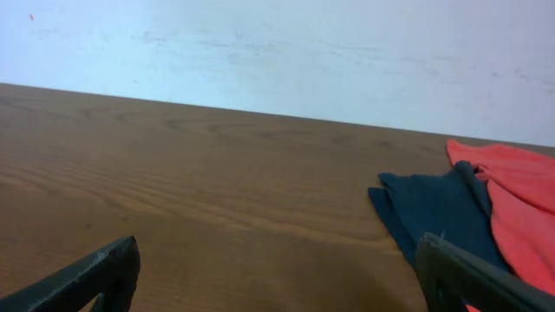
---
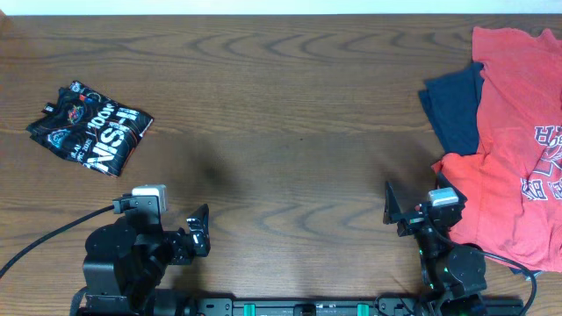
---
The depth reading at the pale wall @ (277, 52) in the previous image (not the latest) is 55 cm.
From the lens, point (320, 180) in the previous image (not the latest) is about 41 cm away.
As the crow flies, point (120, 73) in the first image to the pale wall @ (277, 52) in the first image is 37 cm.
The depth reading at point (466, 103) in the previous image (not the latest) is 53 cm.
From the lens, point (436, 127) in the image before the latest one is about 56 cm away.
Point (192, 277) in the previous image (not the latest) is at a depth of 27 cm.
